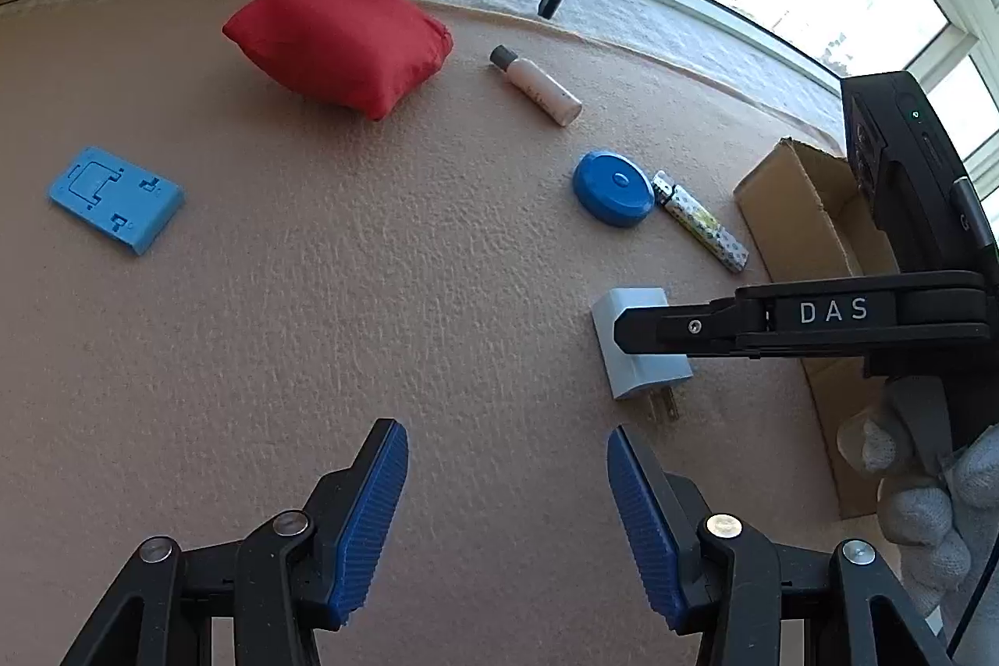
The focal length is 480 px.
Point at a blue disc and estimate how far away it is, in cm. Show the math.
Position in the image: (611, 185)
Opposite edges: (577, 165), (648, 212)
Size in pixels = √((648 − 577)² + (212 − 165)²) = 85 px
True size ≈ 4.8 cm
Depth = focal length × true size / size in pixels = 480 × 4.8 / 85 = 27.1 cm
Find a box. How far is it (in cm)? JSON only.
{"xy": [806, 213], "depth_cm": 26.3}
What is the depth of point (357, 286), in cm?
19.4
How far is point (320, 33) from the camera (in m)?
0.191
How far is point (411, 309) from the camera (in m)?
0.198
